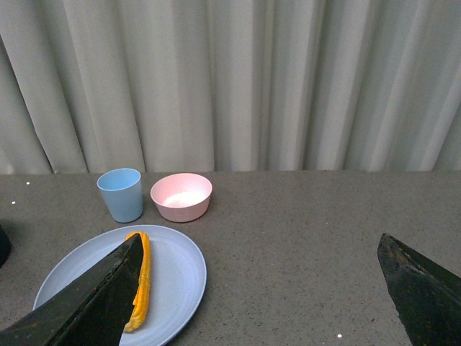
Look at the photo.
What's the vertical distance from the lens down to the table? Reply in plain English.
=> It's 33.9 centimeters up.
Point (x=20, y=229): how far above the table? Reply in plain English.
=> It's 0.0 centimeters up.
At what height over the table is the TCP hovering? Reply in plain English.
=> I'd estimate 27.0 centimeters.
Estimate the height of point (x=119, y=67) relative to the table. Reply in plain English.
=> Its height is 25.0 centimeters.
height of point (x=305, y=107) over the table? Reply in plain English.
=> Its height is 15.9 centimeters.
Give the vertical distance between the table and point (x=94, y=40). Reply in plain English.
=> Its height is 30.2 centimeters.
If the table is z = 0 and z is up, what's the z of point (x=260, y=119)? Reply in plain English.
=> It's 12.5 centimeters up.
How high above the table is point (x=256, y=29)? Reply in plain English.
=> It's 31.5 centimeters up.
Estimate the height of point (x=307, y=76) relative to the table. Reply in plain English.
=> It's 22.6 centimeters up.
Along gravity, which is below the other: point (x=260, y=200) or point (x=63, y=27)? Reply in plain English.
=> It's point (x=260, y=200).
